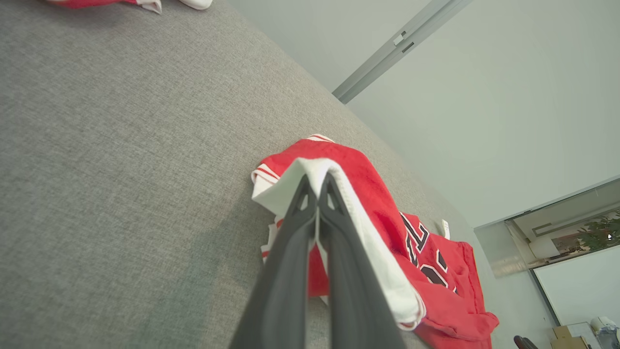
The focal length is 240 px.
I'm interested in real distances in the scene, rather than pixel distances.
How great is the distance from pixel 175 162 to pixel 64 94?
0.071 metres

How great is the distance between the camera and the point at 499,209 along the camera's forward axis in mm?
1081

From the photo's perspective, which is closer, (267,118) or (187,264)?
(187,264)

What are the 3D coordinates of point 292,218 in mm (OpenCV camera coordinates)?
(-6, 17, 79)

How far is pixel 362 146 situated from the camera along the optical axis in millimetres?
371

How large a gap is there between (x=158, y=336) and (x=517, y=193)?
51.64 inches

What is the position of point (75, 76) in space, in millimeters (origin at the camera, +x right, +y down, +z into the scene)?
(-144, -56, 138)

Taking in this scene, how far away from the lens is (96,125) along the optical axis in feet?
0.443

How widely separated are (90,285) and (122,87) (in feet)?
0.401

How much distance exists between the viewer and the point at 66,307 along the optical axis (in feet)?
0.320

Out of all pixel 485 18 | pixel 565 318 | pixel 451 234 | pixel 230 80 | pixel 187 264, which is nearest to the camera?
pixel 187 264

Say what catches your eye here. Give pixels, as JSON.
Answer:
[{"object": "white cloth", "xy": [358, 216]}]

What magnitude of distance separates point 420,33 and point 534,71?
0.359 meters

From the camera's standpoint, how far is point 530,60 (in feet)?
2.062

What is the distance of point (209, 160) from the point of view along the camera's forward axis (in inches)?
6.83

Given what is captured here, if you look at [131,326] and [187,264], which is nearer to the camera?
[131,326]

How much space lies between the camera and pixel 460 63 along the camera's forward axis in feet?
2.157

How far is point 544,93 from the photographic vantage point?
0.686 m
